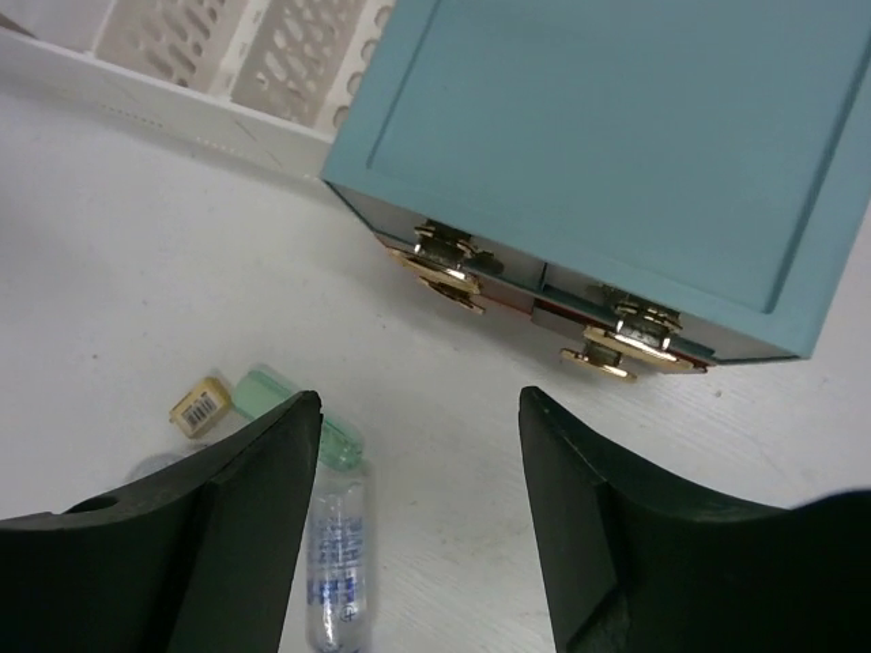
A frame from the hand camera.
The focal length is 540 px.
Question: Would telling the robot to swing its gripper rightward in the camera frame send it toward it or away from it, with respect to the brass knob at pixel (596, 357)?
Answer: toward it

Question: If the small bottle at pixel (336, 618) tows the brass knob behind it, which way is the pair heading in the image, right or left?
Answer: left

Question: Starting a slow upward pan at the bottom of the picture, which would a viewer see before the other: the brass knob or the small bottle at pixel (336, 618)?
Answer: the small bottle

